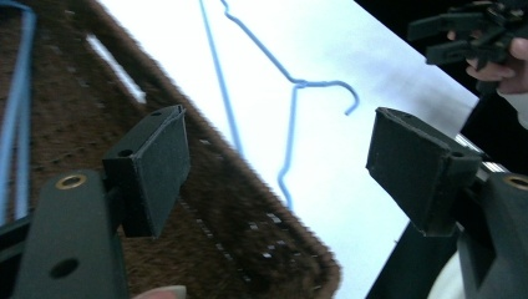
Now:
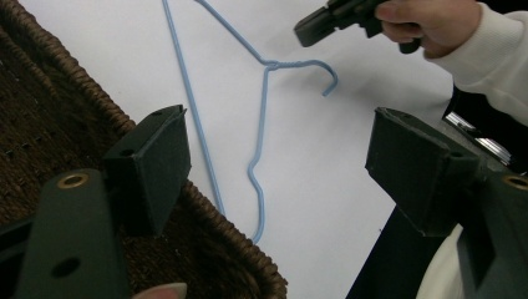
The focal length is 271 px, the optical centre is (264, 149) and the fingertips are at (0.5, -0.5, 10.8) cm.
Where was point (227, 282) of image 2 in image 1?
[282, 268]
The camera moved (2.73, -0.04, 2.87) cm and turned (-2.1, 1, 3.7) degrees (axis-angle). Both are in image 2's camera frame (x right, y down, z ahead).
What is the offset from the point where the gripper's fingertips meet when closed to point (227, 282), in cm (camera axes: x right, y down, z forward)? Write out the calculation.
In image 1: (282, 268)
Lens distortion: small
With the camera's turn undone = (282, 268) rotated by (2.1, -1, -3.7) degrees = (284, 255)
Disparity in x = 284 - 227 = 57 px
Pixels from centre = 284 - 264 = 20 px
Depth = (focal length × move right - pixels from centre × move ahead) / disparity = (271 × 2.73 - 20 × 2.87) / 57 = (739.83 - 57.4) / 57 = 682.43 / 57 = 12.0 cm
Right of the camera = (x - centre x) × depth / focal length = (227 - 264) × 12.0 / 271 = -1.6 cm
Down from the camera = (y - centre y) × depth / focal length = (282 - 149) × 12.0 / 271 = 5.9 cm
From the fingertips = (right, down, depth) - fingertips = (-1.6, 5.9, 12.0) - (0.5, -0.5, 10.8) = (-2.1, 6.4, 1.2) cm
If I closed now, would that point be between the fingertips? no
